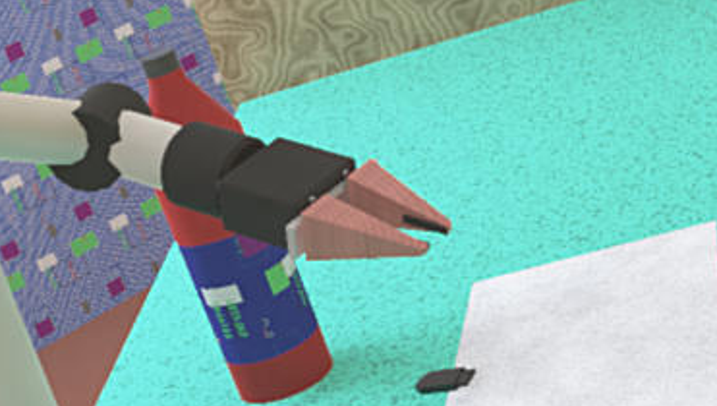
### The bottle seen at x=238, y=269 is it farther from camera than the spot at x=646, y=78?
No

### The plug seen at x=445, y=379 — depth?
Approx. 145 centimeters

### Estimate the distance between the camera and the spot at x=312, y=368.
Approx. 155 centimeters

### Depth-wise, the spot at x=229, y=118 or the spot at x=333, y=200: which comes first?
The spot at x=333, y=200

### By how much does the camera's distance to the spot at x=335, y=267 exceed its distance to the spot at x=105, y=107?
Approx. 67 centimeters

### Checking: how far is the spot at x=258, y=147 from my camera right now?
Approx. 109 centimeters

